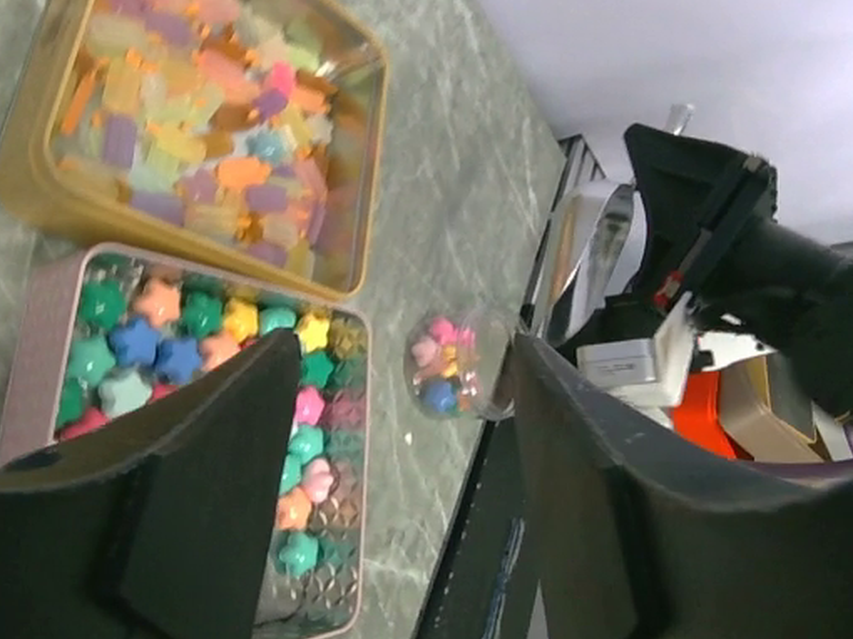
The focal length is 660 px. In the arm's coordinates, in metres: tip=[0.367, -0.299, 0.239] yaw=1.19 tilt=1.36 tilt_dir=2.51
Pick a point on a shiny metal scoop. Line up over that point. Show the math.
Shiny metal scoop: at (591, 221)
Where the gripper would land: (31, 419)
Error right in the picture ≈ 0.229 m
Error up in the picture ≈ 0.132 m
Picture right, in the arm's axes = (cos(yaw), sin(yaw)) = (cos(1.19), sin(1.19)) = (0.372, 0.928)
Picture up, in the arm's axes = (-sin(yaw), cos(yaw)) = (-0.928, 0.372)
Move = error right · picture right + error up · picture up = 0.229 · (0.372, 0.928) + 0.132 · (-0.928, 0.372) = (-0.037, 0.262) m
Goal = tip + move = (0.367, -0.299) + (-0.037, 0.262) = (0.330, -0.037) m
Distance to move = √((-0.037)² + 0.262²) = 0.265 m
Lined up to begin with (within 0.02 m)? 0.265 ≥ 0.02, so no
